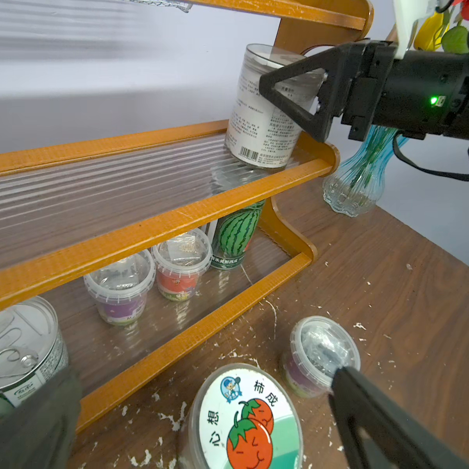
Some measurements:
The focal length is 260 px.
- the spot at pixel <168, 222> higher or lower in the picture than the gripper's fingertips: higher
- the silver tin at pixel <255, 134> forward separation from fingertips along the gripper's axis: 23.1 centimeters
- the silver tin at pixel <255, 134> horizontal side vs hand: right
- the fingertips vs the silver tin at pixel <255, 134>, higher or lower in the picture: lower
